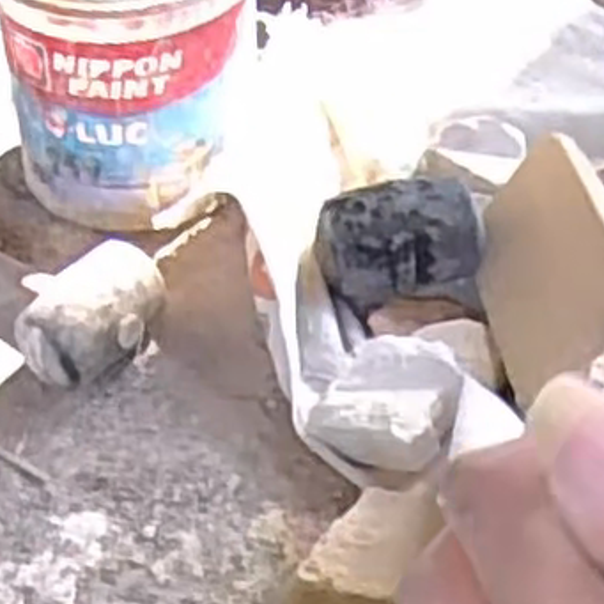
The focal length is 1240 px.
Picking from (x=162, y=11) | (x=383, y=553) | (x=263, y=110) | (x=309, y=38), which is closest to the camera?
(x=383, y=553)

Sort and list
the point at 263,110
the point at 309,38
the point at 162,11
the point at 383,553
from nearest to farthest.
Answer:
the point at 383,553, the point at 162,11, the point at 263,110, the point at 309,38

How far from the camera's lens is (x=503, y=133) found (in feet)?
2.874

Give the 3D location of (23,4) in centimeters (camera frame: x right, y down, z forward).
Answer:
(-16.9, -18.1, 73.0)

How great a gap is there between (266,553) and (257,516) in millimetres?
23

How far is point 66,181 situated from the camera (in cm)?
83.8

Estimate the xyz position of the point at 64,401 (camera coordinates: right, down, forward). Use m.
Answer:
(-0.143, 0.060, 0.744)

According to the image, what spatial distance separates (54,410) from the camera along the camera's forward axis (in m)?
0.742

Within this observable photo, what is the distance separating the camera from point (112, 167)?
812 millimetres

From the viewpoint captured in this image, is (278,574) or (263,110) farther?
(263,110)

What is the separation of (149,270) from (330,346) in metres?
0.120

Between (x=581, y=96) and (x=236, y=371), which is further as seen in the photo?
(x=581, y=96)

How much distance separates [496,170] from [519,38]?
5.97 inches

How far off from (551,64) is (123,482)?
1.578 ft

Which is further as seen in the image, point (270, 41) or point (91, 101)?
point (270, 41)

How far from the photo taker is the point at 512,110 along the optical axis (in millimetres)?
892

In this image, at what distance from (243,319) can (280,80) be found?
185mm

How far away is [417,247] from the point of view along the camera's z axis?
2.537 feet

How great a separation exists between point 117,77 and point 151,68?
22 millimetres

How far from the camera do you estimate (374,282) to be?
31.05 inches

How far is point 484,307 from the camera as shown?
2.602 feet

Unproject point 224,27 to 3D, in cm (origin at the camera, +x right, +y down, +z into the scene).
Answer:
(-4.9, -17.4, 77.2)

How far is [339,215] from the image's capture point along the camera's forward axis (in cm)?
77.1
